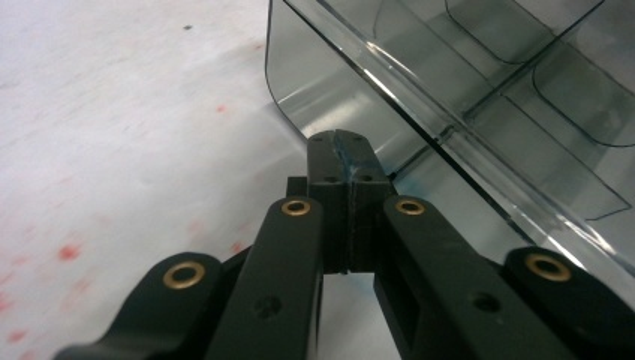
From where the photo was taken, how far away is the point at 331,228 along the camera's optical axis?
8.4cm

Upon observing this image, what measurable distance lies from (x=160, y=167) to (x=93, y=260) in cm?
3.4

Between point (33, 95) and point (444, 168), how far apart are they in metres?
0.152

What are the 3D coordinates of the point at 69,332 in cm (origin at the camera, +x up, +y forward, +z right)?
(-3.9, 8.4, -6.5)

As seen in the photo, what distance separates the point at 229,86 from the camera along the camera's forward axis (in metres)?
0.130

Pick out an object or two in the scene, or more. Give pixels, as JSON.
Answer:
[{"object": "box wall", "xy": [315, 90]}]

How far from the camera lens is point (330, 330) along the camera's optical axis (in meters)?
0.099

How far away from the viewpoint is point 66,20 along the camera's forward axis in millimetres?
126

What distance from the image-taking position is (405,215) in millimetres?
74

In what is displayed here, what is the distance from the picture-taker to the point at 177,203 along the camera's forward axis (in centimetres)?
10.5

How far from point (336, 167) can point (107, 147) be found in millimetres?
78

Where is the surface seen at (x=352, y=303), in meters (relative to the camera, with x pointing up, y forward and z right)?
(-0.039, 0.104, 0.011)

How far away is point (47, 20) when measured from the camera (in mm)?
124

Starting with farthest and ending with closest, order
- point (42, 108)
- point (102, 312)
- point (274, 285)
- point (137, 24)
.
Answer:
1. point (137, 24)
2. point (42, 108)
3. point (102, 312)
4. point (274, 285)

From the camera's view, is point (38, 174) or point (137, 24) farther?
point (137, 24)

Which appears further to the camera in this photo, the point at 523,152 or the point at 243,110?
the point at 523,152

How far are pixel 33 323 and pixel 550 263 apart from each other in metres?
0.122

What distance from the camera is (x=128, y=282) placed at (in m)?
0.092
